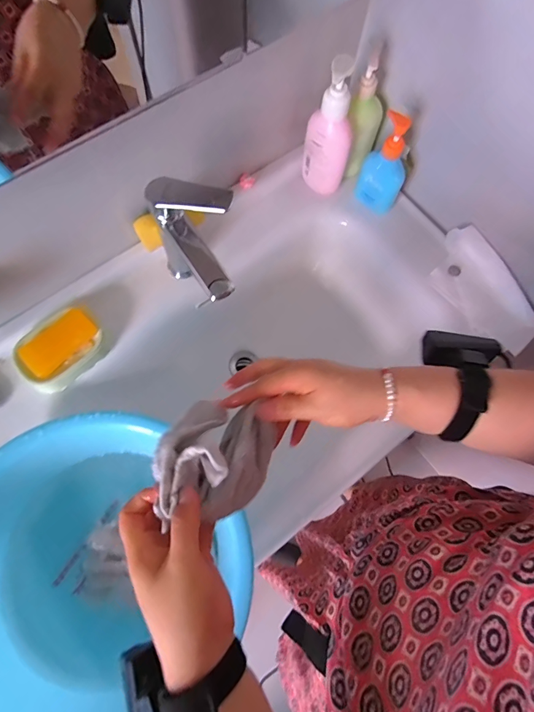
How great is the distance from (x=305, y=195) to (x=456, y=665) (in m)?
0.68

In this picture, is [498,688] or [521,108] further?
[521,108]

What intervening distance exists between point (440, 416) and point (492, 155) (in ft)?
1.48

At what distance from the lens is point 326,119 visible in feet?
1.91

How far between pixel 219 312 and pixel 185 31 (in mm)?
821

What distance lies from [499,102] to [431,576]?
0.57 m

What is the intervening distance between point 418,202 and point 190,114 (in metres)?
0.43

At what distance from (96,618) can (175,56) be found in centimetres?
133.0

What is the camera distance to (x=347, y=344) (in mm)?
774

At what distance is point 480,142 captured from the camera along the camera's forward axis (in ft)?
1.88

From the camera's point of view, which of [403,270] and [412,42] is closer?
[412,42]

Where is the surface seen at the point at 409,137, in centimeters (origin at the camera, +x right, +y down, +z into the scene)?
(24.0, -36.8, 65.5)

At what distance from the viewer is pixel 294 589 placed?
501 mm

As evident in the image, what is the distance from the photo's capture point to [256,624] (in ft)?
2.90

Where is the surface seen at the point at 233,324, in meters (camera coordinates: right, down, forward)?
(-0.065, -0.061, 0.751)

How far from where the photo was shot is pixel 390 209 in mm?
710

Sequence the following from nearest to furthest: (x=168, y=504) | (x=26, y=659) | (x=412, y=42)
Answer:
(x=168, y=504), (x=26, y=659), (x=412, y=42)

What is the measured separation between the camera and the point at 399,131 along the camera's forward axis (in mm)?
573

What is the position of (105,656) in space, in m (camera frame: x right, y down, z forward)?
(-0.203, 0.379, 0.490)

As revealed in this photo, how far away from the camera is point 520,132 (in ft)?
1.72

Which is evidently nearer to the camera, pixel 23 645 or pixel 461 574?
pixel 461 574

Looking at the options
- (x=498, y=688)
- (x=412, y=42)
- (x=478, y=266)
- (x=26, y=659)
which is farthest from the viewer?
(x=478, y=266)

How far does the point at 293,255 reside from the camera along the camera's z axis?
73.4 cm
